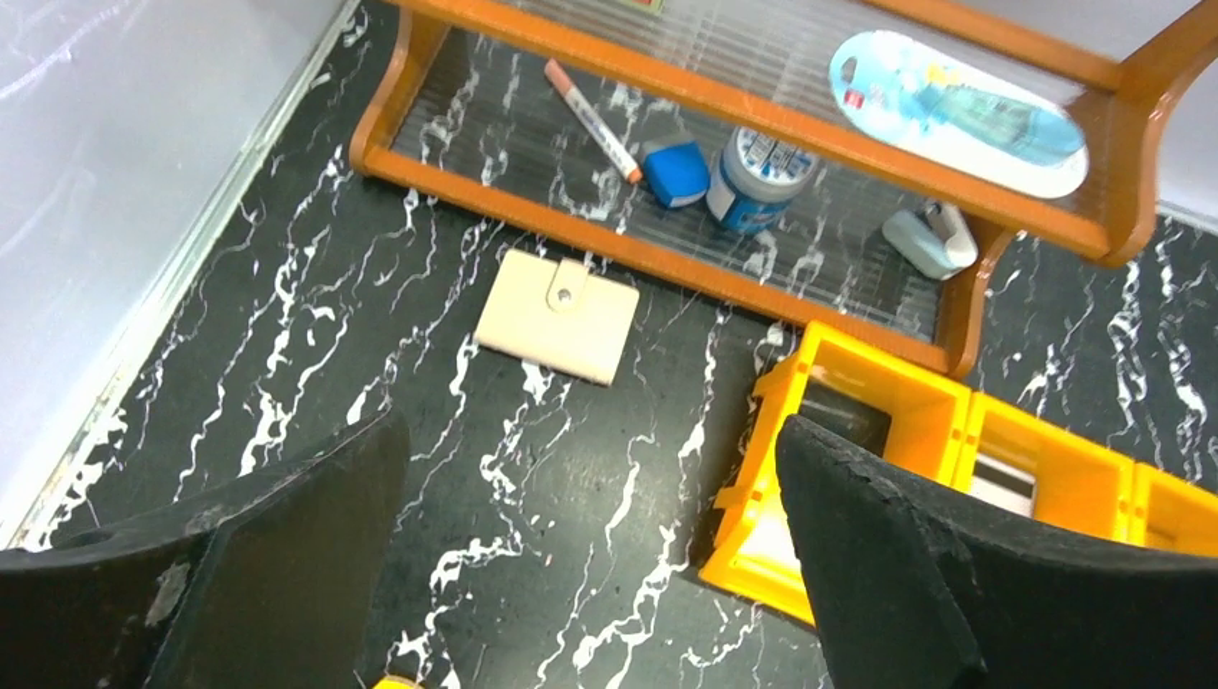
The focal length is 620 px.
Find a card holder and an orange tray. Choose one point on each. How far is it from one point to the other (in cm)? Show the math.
Card holder: at (558, 317), depth ≈ 45.2 cm
Orange tray: at (754, 495), depth ≈ 37.4 cm
Gap across the image ≈ 16.6 cm
Depth gap = 45.2 - 37.4 = 7.8 cm
Total distance = √(gap across the image² + depth gap²) = √(16.6² + 7.8²) = 18.3 cm
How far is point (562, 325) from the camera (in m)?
0.451
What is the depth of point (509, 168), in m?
0.494
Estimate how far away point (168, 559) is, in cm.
6.7
